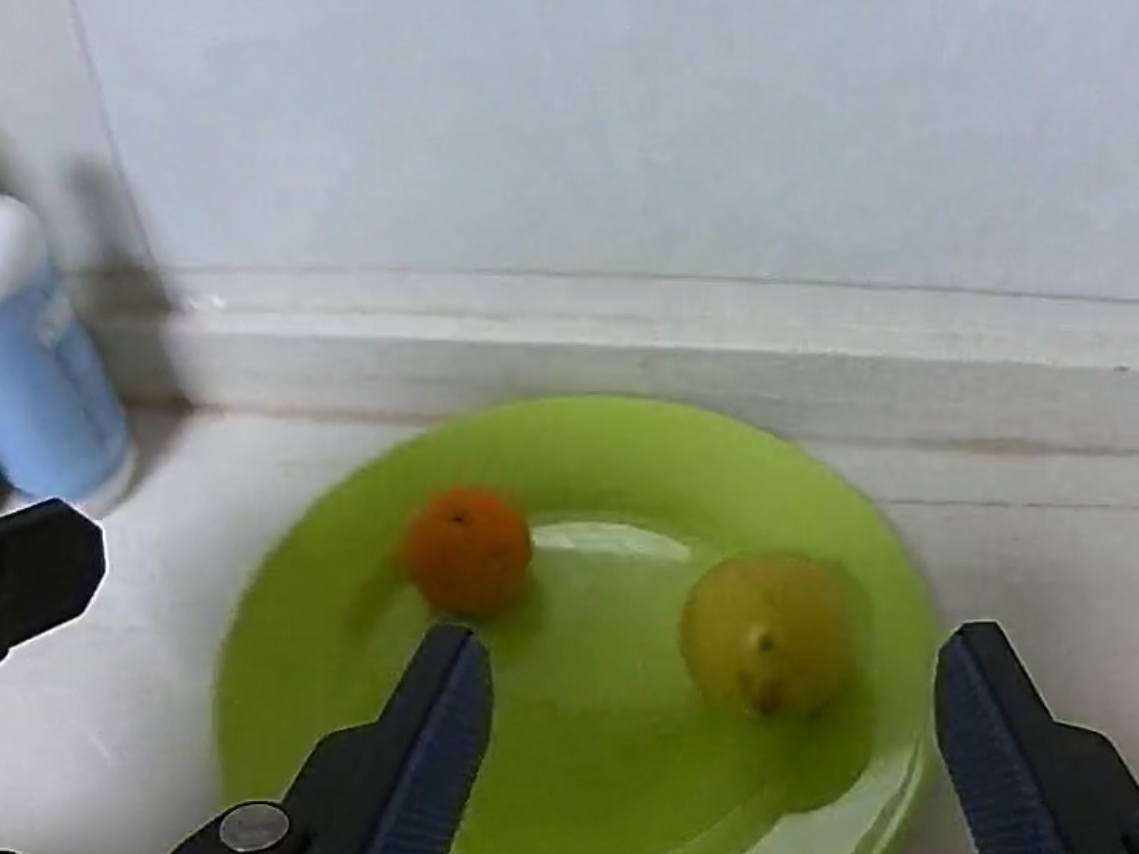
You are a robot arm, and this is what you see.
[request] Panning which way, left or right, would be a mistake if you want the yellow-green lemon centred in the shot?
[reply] left
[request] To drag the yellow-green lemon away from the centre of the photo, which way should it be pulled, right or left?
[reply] right
